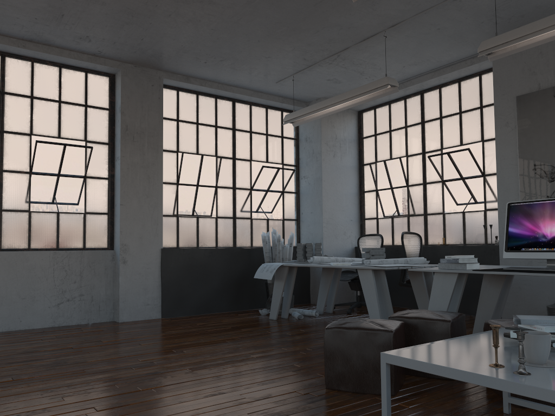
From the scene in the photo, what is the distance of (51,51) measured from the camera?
5.59m

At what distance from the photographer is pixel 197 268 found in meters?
6.53

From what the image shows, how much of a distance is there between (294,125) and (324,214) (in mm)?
1551

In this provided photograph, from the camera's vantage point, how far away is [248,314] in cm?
651

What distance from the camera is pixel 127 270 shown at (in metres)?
5.98

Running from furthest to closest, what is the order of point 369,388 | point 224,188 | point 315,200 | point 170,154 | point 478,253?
point 315,200 → point 224,188 → point 170,154 → point 478,253 → point 369,388

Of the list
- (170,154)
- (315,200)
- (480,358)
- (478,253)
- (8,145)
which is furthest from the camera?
(315,200)

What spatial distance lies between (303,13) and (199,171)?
9.14 ft

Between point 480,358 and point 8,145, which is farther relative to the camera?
point 8,145

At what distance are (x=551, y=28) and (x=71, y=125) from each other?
5.17 meters

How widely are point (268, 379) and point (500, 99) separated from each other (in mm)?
4490

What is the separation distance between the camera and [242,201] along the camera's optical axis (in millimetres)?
7337

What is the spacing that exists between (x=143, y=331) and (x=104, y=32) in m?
3.29

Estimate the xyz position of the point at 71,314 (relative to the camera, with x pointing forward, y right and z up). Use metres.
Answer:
(5.74, -2.46, -1.12)

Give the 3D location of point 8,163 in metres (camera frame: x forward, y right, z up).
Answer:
(5.50, -3.07, 0.67)

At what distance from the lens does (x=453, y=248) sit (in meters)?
6.40

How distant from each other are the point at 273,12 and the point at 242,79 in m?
1.97

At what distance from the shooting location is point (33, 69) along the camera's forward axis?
571 centimetres

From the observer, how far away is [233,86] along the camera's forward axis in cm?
705

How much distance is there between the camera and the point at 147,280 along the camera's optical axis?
6125mm

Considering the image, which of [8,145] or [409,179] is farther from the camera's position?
[409,179]

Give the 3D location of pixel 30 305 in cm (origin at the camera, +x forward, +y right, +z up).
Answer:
(549, -282, -96)

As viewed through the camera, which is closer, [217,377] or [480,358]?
[480,358]
